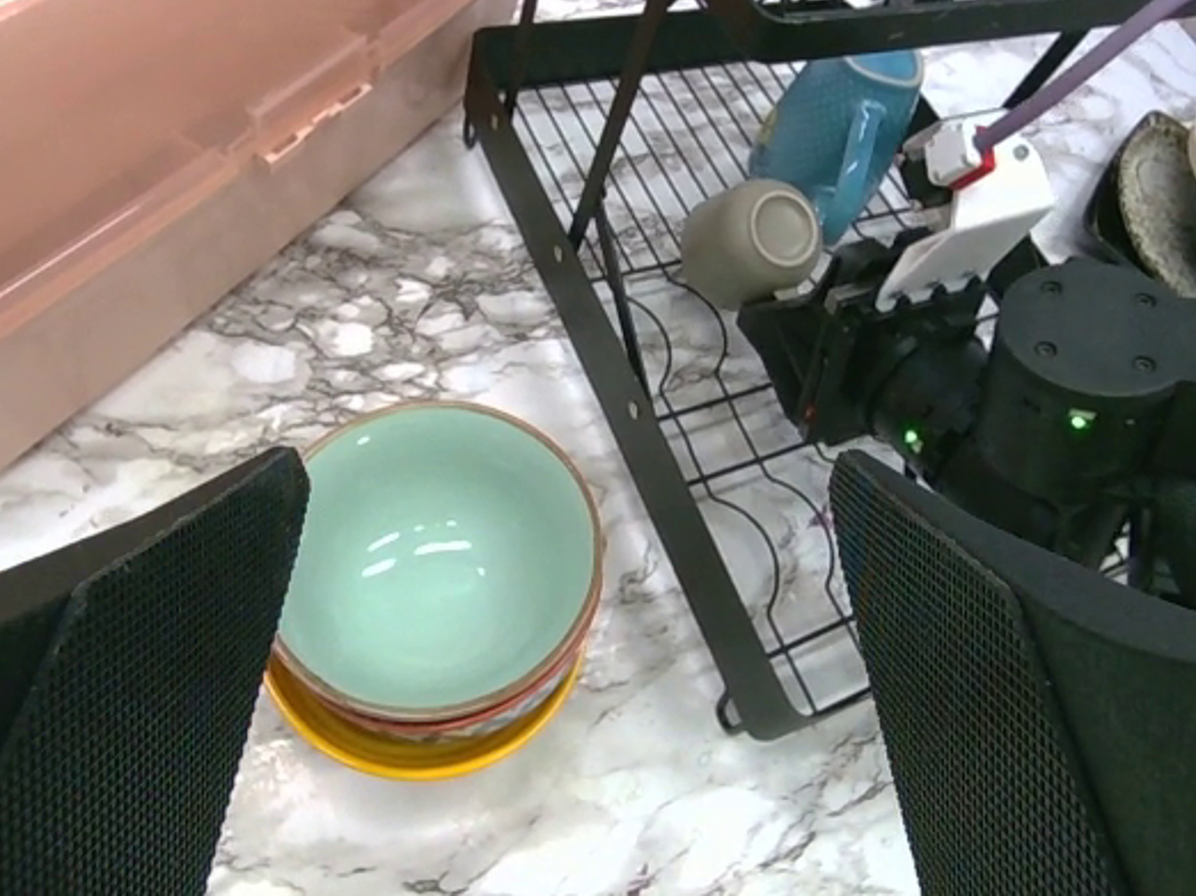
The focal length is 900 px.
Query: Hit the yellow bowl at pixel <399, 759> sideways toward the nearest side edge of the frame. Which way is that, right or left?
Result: Left
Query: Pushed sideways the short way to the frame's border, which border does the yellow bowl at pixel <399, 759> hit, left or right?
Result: Left
